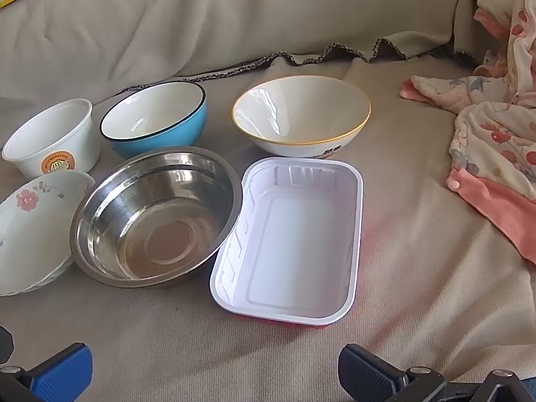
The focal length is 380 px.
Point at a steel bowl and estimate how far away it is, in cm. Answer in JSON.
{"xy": [168, 208], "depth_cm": 41.3}
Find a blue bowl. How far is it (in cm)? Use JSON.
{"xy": [165, 114], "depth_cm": 48.4}
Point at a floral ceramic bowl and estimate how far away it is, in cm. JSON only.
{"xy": [22, 249], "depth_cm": 43.4}
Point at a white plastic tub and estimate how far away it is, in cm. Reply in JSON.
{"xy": [287, 263], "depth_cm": 34.2}
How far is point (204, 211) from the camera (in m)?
0.40
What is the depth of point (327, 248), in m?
0.34
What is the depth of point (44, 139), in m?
0.51
